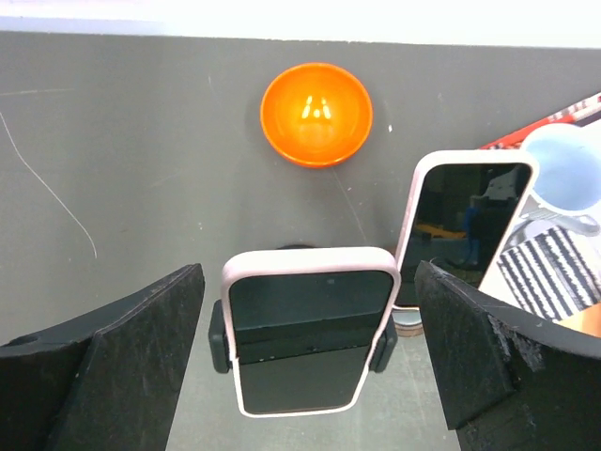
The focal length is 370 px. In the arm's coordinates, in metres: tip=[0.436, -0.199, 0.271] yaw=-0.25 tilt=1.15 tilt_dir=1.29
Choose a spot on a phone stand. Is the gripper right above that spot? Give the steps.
Phone stand: pixel (218, 338)
Spot straight below the gripper: (307, 273)
Offset right in the image ≈ -0.042 m
Offset up in the image ≈ -0.026 m
Image right, in the arm's axes = (cos(yaw), sin(yaw)) = (cos(-0.25), sin(-0.25)) = (0.969, -0.247)
Image up, in the arm's axes = (-sin(yaw), cos(yaw)) = (0.247, 0.969)
Move = offset right · image right + offset up · image up = -0.042 · (0.969, -0.247) + (-0.026) · (0.247, 0.969) = (-0.047, -0.015) m
Target = tip + move = (0.436, -0.199) + (-0.047, -0.015) = (0.389, -0.214) m
Distance to move = √((-0.047)² + (-0.015)²) = 0.049 m
Lined up (within 0.02 m)? 0.049 ≥ 0.02, so no
